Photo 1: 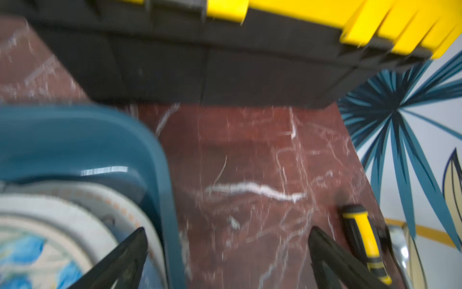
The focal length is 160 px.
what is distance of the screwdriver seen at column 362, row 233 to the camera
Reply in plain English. Depth: 18.6 cm.
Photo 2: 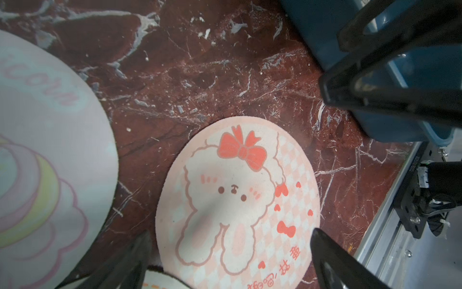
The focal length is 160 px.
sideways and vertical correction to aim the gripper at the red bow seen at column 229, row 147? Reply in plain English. Move the gripper 0.1 cm left and 1.3 cm up.
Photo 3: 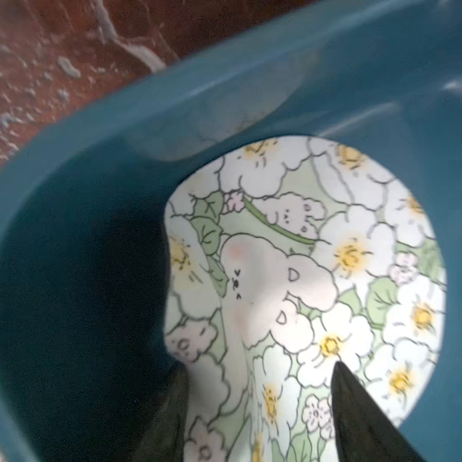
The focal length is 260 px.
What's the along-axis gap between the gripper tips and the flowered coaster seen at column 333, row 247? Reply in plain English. About 5.5 cm along the axis.
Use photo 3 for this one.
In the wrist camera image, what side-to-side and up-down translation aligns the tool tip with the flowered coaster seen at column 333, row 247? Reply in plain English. Just 3.9 cm right and 1.8 cm up.
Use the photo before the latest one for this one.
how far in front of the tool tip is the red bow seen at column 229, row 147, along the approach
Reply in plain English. I'd say 7.9 cm.
